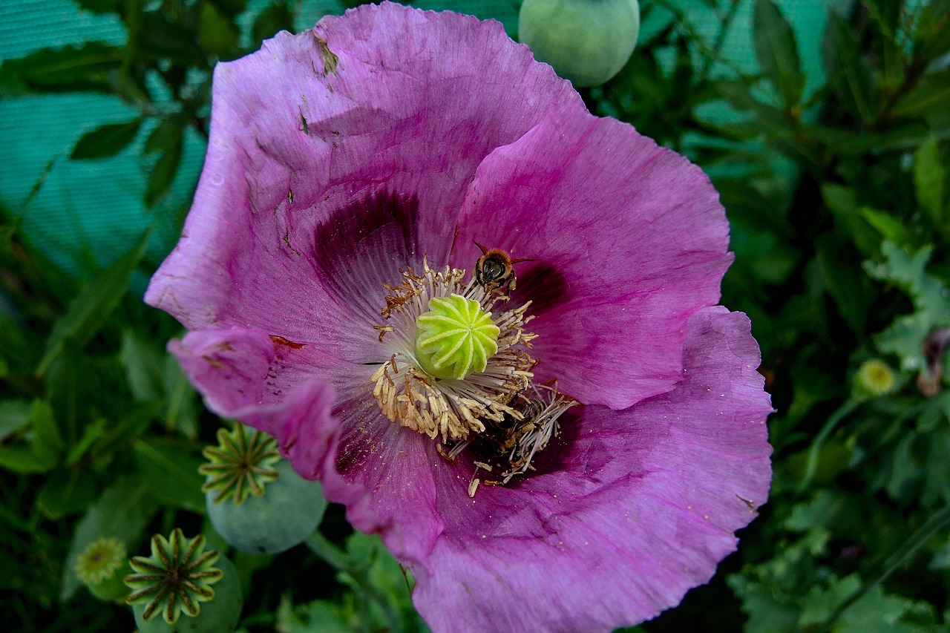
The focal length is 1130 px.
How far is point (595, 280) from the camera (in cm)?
22.8
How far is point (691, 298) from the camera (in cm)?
21.3
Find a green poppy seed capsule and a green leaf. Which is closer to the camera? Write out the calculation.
Green poppy seed capsule: at (454, 338), depth ≈ 22.5 cm
Green leaf: at (92, 304), depth ≈ 31.0 cm
Comparison: 22.5 < 31.0
Answer: green poppy seed capsule
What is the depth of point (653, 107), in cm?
30.5
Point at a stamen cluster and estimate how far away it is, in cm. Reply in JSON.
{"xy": [469, 392], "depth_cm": 24.0}
